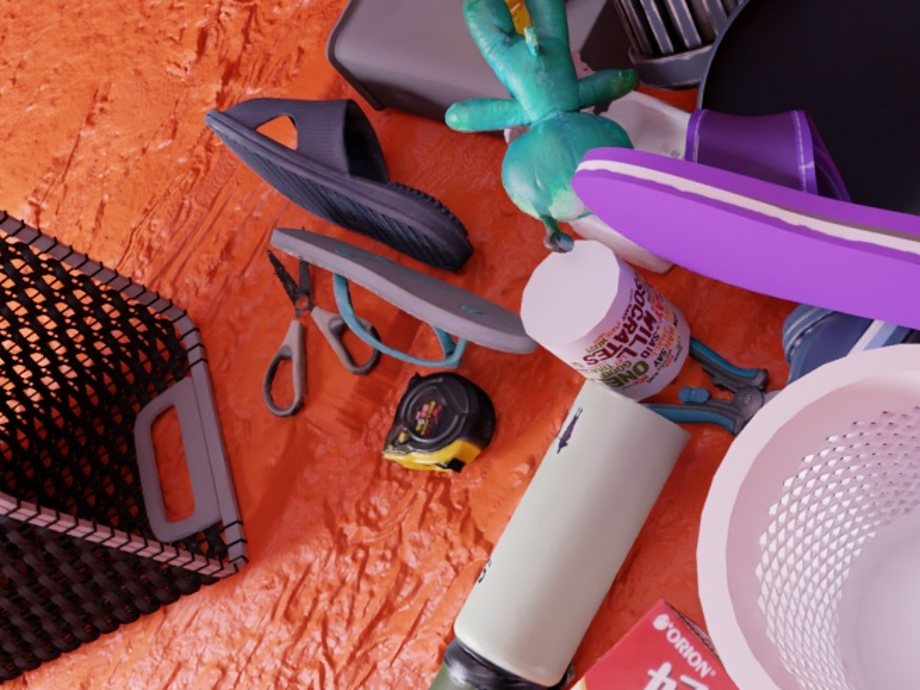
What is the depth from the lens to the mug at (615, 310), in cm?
84.8
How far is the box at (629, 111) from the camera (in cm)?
88.8
